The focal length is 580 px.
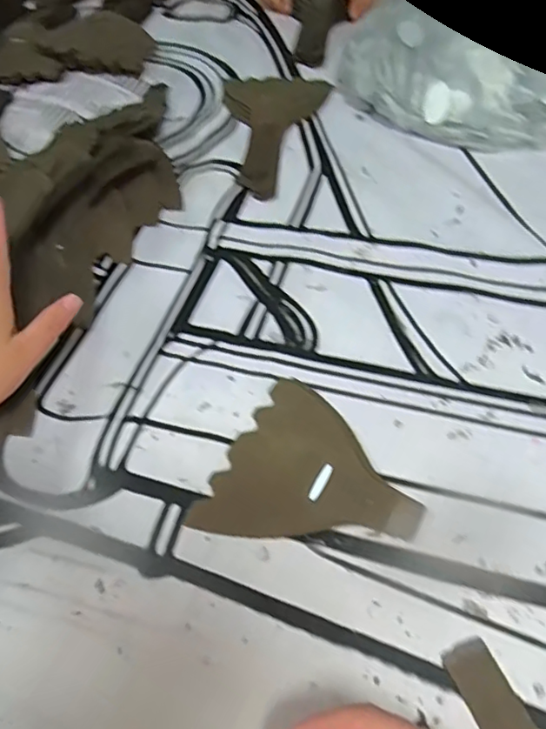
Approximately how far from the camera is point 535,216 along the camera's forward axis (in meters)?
0.582

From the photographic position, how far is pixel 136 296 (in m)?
0.561

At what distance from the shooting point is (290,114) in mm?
731

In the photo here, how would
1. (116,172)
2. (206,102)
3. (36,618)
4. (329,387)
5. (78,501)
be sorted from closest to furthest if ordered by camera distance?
1. (36,618)
2. (78,501)
3. (329,387)
4. (116,172)
5. (206,102)

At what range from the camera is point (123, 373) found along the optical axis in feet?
1.625

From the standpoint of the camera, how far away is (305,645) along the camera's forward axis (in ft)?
1.162

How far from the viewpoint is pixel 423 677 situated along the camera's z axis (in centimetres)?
34.1

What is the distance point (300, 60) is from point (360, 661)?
78.9 centimetres

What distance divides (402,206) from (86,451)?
0.394 meters

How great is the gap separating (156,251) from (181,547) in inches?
12.49

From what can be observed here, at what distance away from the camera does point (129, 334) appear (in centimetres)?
52.3

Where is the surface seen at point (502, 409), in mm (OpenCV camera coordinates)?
(179, 35, 452)

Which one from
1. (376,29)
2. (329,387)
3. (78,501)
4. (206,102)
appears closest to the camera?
(78,501)

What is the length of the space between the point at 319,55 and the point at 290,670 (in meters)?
0.810

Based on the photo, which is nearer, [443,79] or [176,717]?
[176,717]

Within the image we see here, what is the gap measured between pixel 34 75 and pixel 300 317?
66.4 cm

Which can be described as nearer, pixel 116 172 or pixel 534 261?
pixel 534 261

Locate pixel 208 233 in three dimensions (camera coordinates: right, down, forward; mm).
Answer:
(-68, -138, 609)

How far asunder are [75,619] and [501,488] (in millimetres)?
300

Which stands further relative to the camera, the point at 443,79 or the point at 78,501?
the point at 443,79

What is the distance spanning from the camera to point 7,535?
1.360ft

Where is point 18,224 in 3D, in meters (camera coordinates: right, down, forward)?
(-0.226, -0.125, 0.514)

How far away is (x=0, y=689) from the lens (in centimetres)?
35.0
